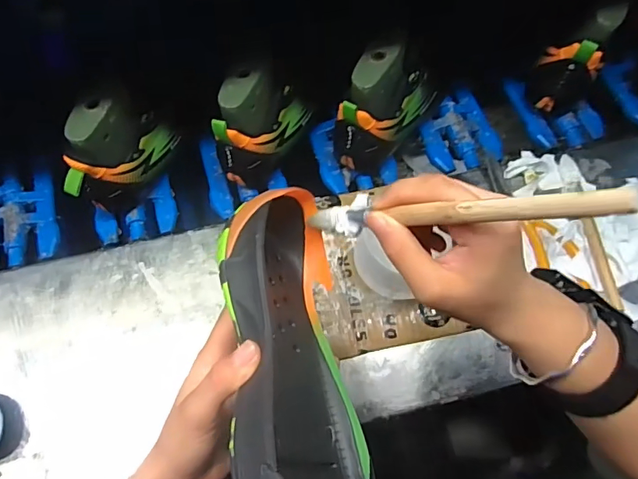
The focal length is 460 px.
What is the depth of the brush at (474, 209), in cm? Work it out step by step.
Edge pixels: (308, 220), (637, 193)
Actual size parallel to the image plane ≈ 17.6 cm
Size in pixels = √((637 − 308)² + (220 − 193)²) = 330 px
Depth = focal length × actual size ÷ size in pixels = 460 × 17.6 ÷ 330 = 24.5 cm
